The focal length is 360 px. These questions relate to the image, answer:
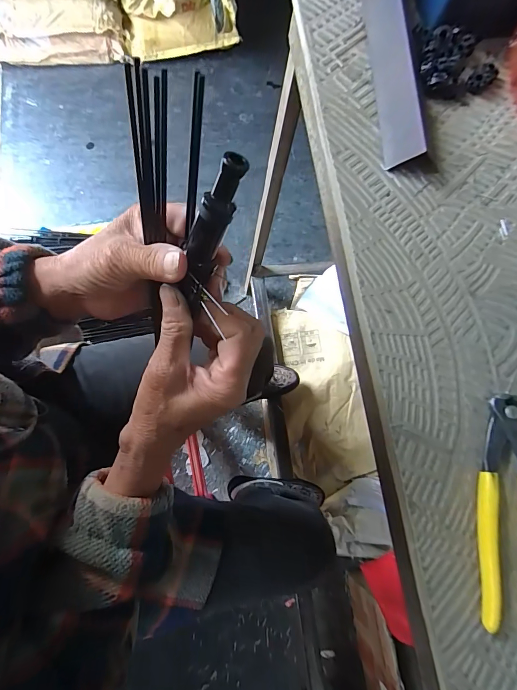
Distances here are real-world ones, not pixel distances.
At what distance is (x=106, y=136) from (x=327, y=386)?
46.73 inches

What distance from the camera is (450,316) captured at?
33.0cm

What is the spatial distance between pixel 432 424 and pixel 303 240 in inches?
41.52

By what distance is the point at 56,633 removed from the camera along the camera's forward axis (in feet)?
0.70

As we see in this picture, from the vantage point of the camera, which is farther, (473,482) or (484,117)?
(484,117)

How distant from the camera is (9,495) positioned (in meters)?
0.24

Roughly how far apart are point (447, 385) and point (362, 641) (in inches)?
38.16

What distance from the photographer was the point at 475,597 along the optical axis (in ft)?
0.89

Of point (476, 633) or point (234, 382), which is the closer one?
point (234, 382)

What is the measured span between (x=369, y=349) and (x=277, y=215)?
3.539 feet

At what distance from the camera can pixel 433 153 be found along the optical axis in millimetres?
377

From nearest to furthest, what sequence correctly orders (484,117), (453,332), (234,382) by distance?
(234,382) → (453,332) → (484,117)

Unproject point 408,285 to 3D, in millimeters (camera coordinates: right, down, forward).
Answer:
(127, -51, 332)

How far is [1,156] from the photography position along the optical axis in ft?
4.04

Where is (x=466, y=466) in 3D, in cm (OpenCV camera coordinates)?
(15.9, 9.6, 29.5)

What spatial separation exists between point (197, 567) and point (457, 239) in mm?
438

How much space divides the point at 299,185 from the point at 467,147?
1029 mm

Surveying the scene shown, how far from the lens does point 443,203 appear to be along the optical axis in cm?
36.2

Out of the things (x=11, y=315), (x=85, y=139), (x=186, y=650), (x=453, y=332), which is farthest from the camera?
(x=85, y=139)

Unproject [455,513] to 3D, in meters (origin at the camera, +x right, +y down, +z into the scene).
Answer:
(0.146, 0.129, 0.285)

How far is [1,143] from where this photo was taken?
125.1cm

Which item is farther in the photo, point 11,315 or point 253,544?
point 253,544

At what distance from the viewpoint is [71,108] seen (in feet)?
4.32
